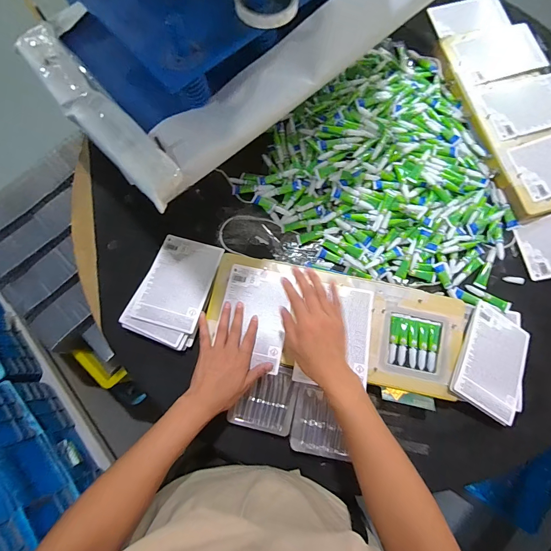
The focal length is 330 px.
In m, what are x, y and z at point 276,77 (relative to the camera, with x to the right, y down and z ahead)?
(0.001, -0.309, 0.512)

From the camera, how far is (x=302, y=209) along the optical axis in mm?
619

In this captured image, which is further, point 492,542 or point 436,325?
point 492,542

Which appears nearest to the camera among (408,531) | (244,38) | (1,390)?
(408,531)

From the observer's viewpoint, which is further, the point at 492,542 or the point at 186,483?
the point at 492,542

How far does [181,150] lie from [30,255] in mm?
525

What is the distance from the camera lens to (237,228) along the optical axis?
2.089ft

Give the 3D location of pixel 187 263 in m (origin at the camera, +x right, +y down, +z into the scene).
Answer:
(-0.161, -0.022, 0.601)

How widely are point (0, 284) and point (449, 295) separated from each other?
95.6 centimetres

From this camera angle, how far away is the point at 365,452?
39.0cm

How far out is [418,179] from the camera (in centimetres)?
62.2

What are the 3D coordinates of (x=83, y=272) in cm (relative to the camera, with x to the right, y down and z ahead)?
(-36.3, -0.5, 62.2)

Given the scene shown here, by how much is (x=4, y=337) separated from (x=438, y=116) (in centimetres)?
103.8

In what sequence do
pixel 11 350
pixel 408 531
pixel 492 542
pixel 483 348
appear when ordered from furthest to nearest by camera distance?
pixel 492 542
pixel 11 350
pixel 483 348
pixel 408 531

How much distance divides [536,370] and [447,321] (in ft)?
0.569

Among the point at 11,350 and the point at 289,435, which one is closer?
the point at 289,435

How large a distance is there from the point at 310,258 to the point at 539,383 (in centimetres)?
43.8

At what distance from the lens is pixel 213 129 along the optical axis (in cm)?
50.5

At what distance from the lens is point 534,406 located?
54.7 cm

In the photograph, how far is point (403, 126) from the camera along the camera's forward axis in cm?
65.1

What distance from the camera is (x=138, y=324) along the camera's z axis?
568mm

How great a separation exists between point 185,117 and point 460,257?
21.03 inches

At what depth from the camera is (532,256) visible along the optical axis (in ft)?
2.010
